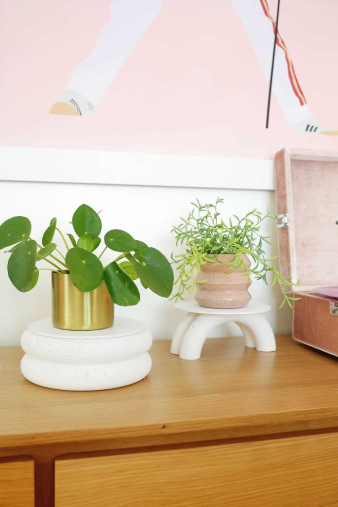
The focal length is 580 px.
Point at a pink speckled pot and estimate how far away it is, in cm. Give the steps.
Pixel: (223, 285)
Edges: (195, 298), (249, 265)
Size in the image = √((249 - 195)² + (298 - 265)²) = 63 px
Real size ≈ 11.4 cm
Depth = focal length × real size / size in the image = 580 × 11.4 / 63 = 105.0 cm
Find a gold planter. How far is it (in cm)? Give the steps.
Pixel: (80, 306)
Edges: (53, 293), (113, 321)
Size in the image = √((113 - 53)² + (321 - 293)²) = 66 px
Real size ≈ 10.3 cm
Depth = focal length × real size / size in the image = 580 × 10.3 / 66 = 90.5 cm
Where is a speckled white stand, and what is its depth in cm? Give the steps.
Pixel: (86, 356)
Edges: (23, 358), (148, 354)
Size in the image = √((148 - 23)² + (358 - 354)²) = 125 px
Real size ≈ 18.8 cm
Depth = focal length × real size / size in the image = 580 × 18.8 / 125 = 87.2 cm
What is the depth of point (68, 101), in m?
1.14
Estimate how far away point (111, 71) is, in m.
1.16
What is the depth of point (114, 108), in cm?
116.6
